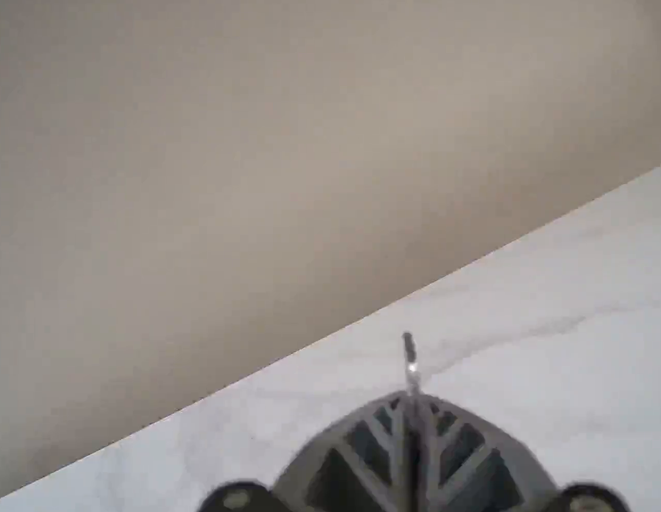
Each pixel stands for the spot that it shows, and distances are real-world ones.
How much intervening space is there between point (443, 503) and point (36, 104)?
3.551 ft

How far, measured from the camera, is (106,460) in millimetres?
834

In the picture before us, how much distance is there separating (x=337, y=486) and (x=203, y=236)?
0.918 metres

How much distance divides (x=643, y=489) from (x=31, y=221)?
42.35 inches

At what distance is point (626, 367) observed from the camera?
34.3cm

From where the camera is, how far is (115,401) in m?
1.051

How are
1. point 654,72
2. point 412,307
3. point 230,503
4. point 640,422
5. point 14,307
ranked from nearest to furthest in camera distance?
1. point 230,503
2. point 640,422
3. point 412,307
4. point 654,72
5. point 14,307

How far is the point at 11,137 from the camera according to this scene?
958 mm

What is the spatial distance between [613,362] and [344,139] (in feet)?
2.186

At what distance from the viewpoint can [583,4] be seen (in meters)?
0.838

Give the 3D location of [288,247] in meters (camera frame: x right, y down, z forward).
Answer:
(-0.084, -0.017, 0.966)

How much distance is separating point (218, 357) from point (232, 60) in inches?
22.04

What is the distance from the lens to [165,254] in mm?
984

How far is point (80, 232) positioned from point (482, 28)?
0.840 meters

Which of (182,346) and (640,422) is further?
(182,346)

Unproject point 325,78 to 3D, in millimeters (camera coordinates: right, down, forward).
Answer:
(-16, -319, 902)

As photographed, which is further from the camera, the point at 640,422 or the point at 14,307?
the point at 14,307

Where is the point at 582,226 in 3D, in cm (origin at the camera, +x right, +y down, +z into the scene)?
(36.0, -4.4, 67.6)

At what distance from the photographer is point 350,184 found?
36.88 inches

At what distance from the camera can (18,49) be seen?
0.924 m

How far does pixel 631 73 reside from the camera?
856mm

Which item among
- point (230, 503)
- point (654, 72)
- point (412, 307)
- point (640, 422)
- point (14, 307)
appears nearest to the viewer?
point (230, 503)

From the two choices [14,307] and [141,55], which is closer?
[141,55]
